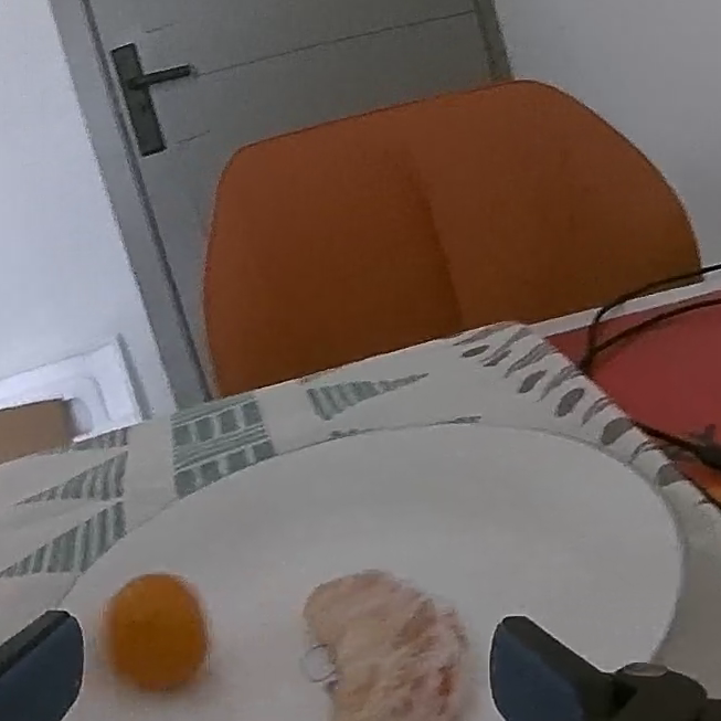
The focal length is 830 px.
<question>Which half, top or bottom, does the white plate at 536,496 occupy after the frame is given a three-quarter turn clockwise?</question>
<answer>top</answer>
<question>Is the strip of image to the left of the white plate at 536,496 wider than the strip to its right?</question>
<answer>yes</answer>
